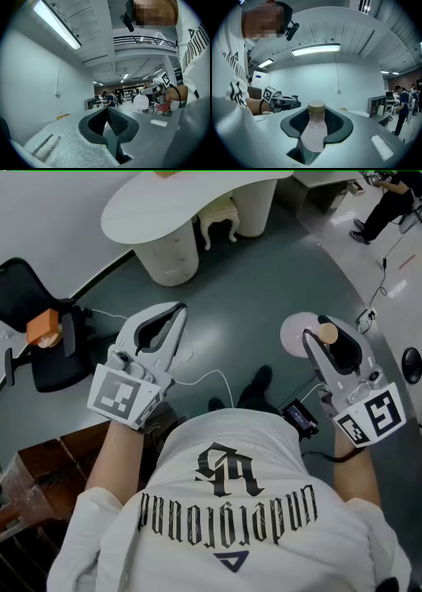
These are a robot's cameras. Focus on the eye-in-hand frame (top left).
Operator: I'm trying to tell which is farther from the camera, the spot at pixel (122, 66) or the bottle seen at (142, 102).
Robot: Between the spot at pixel (122, 66) and the bottle seen at (142, 102), the greater distance from the camera belongs to the spot at pixel (122, 66).
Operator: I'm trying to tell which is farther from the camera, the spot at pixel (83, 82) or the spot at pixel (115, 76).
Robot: Between the spot at pixel (83, 82) and the spot at pixel (115, 76), the greater distance from the camera belongs to the spot at pixel (115, 76).
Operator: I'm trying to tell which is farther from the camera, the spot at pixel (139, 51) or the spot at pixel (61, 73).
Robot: Between the spot at pixel (139, 51) and the spot at pixel (61, 73), the greater distance from the camera belongs to the spot at pixel (139, 51).
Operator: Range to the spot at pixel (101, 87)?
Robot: Measured from the camera, the spot at pixel (101, 87) is 5.13m away.
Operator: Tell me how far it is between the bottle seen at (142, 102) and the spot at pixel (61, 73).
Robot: The actual distance between the bottle seen at (142, 102) and the spot at pixel (61, 73) is close to 1.51m.
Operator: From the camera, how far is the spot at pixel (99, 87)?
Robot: Measured from the camera, the spot at pixel (99, 87) is 5.17m away.
